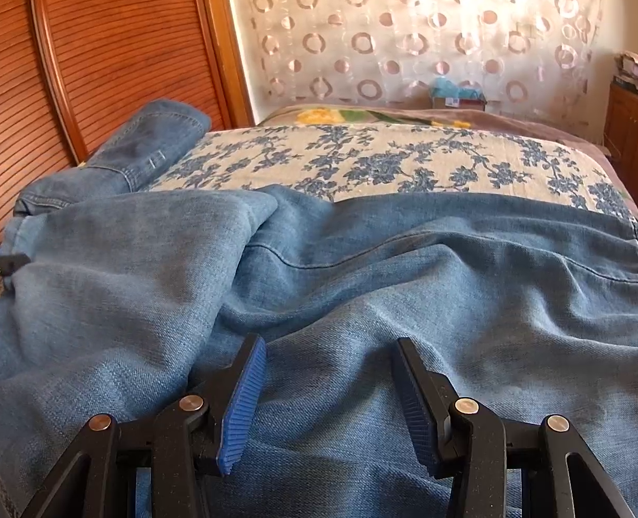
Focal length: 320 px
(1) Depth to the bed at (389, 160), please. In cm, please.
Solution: 28.5 cm
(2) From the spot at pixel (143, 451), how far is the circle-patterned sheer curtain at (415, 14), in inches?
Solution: 81.0 in
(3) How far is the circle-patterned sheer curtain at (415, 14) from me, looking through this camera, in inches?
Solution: 54.8 in
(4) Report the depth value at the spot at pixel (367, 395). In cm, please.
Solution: 10.5 cm
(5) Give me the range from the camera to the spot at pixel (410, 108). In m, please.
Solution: 1.799 m
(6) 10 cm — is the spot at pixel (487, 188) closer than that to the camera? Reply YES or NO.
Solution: NO
